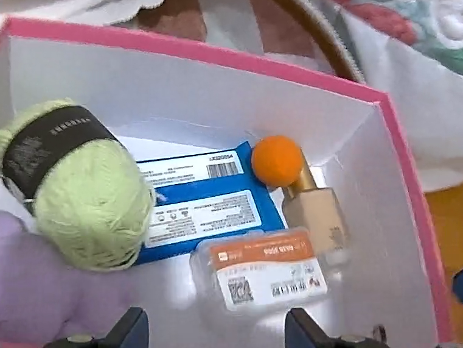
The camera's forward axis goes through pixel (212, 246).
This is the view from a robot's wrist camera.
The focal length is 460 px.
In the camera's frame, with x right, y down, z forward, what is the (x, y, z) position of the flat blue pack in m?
(-0.003, -0.012, 0.336)
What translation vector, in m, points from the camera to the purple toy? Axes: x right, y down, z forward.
(-0.113, 0.038, 0.256)
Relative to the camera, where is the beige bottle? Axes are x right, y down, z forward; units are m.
(0.083, 0.002, 0.339)
